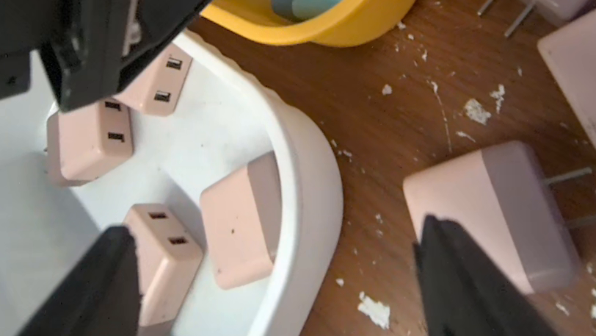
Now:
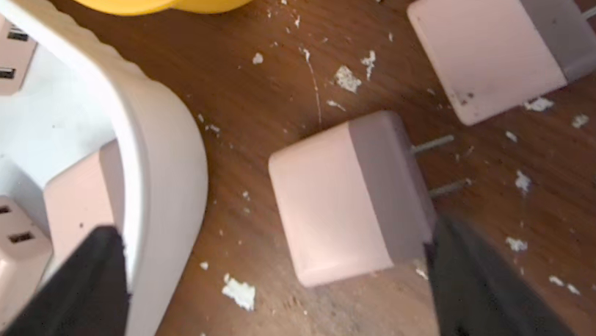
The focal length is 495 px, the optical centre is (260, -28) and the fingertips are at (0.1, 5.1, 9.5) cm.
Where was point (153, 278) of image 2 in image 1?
[297, 289]
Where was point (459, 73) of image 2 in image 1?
[594, 105]
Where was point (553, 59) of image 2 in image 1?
out of view
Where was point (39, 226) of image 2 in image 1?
[190, 232]
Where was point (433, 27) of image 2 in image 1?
[565, 61]
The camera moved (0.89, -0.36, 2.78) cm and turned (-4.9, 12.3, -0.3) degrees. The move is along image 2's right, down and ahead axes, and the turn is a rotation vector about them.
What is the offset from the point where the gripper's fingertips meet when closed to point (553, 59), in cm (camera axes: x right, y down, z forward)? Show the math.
Match in image 1: out of view, so can't triangulate
Estimated depth ≈ 15.1 cm
Right of the camera ≈ 8.9 cm
Down from the camera ≈ 2.5 cm
From the fingertips = (right, down, depth) - fingertips = (8.9, 2.5, 15.1) - (0.1, 5.1, 9.5) = (8.8, -2.6, 5.6) cm
Between the fingers? no
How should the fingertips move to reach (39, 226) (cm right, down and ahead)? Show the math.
Match in image 1: (190, 232)
Lens distortion: small
Corrected for the turn = (190, 232) rotated by (4.9, -12.3, 0.3) degrees = (80, 192)
Parallax in x = 80 - 39 = 41 px
Pixels from centre = 80 - 260 = -180 px
Depth = (focal length · move right - pixels from centre · move ahead) / parallax = (495 · 0.89 - (-180) · 2.78) / 41 = (440.55 - (-500.4)) / 41 = 940.95 / 41 = 23.0 cm
Right of the camera ≈ -10.4 cm
Down from the camera ≈ 11.1 cm
From the fingertips = (right, down, depth) - fingertips = (-10.4, 11.1, 23.0) - (0.1, 5.1, 9.5) = (-10.5, 6.0, 13.5) cm
Between the fingers? no
